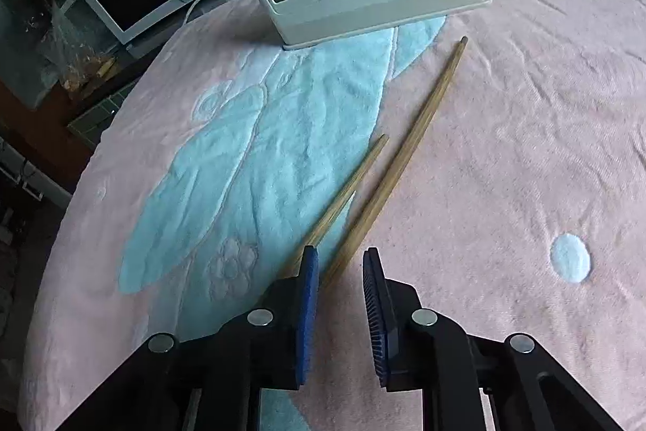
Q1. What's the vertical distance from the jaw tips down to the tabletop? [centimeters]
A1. 1.7 centimetres.

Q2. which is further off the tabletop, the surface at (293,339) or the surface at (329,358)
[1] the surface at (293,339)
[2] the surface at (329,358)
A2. [1] the surface at (293,339)

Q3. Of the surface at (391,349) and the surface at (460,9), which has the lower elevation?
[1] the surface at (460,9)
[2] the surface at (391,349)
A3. [1] the surface at (460,9)

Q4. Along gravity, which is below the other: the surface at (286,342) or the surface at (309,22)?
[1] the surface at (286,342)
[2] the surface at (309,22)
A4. [2] the surface at (309,22)

